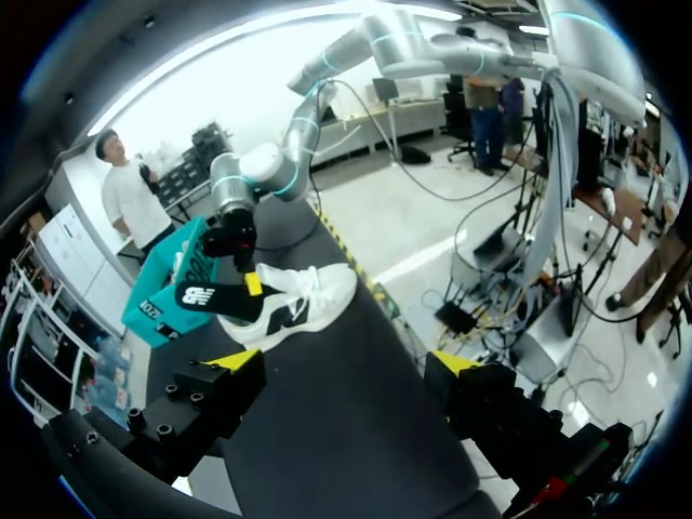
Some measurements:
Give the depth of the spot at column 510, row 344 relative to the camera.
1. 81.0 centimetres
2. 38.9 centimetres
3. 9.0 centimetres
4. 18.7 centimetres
1
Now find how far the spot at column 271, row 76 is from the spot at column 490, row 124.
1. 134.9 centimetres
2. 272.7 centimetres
2
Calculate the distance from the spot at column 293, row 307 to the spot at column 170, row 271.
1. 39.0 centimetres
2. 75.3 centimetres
2
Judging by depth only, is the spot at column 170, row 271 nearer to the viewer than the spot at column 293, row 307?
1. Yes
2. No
2
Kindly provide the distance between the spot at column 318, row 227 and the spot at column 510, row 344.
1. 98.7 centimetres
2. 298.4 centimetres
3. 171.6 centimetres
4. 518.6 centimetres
1
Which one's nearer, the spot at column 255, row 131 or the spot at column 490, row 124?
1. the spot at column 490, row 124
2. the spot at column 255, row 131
1
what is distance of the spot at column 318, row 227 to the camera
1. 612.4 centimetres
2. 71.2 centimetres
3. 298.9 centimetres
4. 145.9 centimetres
2
